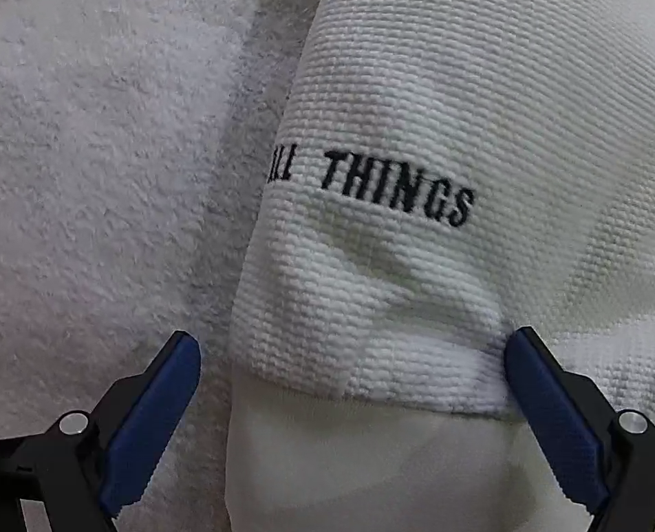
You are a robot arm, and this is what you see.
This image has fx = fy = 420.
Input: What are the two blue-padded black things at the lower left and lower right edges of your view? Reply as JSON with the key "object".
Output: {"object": "gripper fingers"}
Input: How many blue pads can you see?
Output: Two blue pads
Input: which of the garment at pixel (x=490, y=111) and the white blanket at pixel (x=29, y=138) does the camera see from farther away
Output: white blanket
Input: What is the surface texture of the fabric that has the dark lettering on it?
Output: It has a bumpy, waffle-like knit texture.
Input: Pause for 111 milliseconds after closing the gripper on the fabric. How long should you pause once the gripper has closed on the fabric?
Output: 111 milliseconds
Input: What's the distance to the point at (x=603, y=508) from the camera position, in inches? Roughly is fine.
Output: 2
